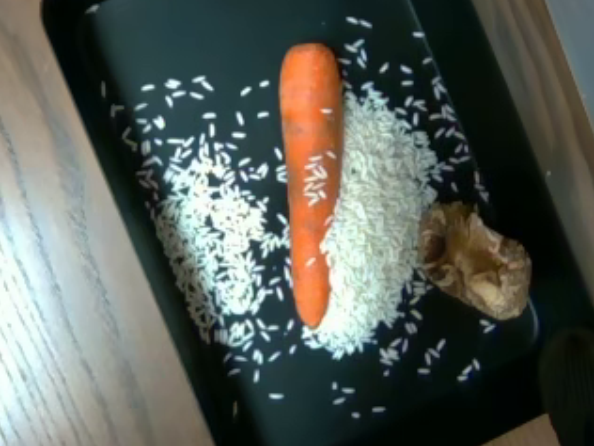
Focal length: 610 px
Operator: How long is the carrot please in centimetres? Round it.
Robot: It comes to about 13 centimeters.
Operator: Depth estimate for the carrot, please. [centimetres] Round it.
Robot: It's roughly 29 centimeters from the lens.
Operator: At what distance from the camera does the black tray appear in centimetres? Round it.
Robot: It's about 31 centimeters away.
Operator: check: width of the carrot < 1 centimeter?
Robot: no
